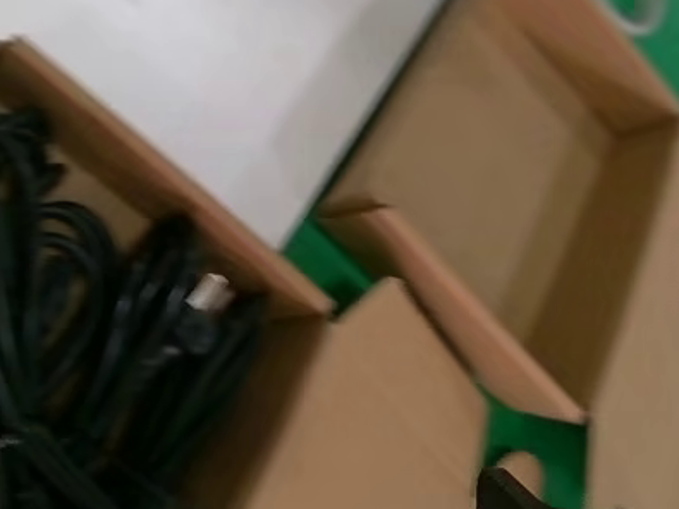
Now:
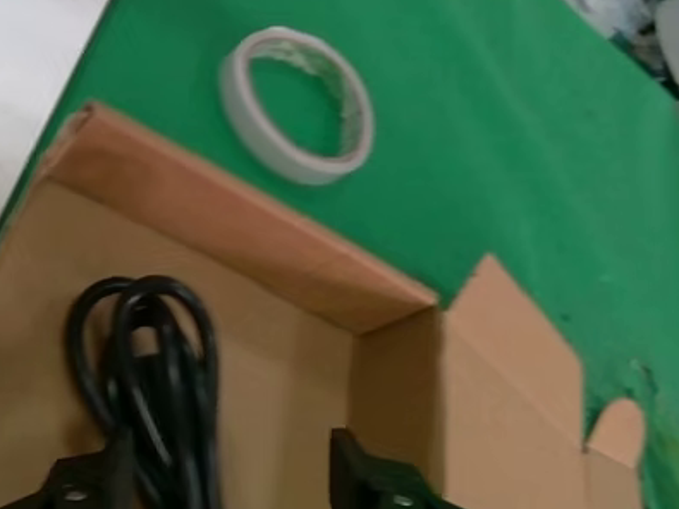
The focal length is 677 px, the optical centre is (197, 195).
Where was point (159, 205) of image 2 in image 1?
[534, 6]
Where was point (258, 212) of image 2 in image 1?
[598, 22]
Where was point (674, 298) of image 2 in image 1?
out of view
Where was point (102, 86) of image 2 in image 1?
out of view
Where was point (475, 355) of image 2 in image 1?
out of view
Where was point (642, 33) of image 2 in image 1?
out of view
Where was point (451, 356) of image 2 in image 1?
out of view
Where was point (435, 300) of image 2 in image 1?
out of view
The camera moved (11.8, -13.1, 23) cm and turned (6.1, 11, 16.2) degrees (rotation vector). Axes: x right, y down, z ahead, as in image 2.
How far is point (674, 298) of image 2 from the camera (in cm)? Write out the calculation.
Same point in image 1: out of view, so can't triangulate
Depth ~ 52.3 cm
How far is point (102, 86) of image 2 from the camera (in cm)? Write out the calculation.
Same point in image 1: out of view, so can't triangulate
Depth ~ 31.2 cm
